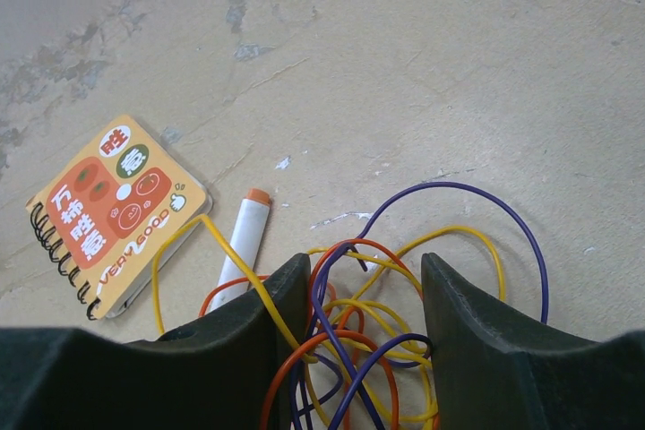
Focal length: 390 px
Input: Which side of centre, left or right, is the only one the orange spiral notebook is absent from? Answer in JSON.
Output: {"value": "right"}
Input: To put the orange spiral notebook at the image centre by sliding the object itself, should it move right or left? Answer in JSON.
Output: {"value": "right"}
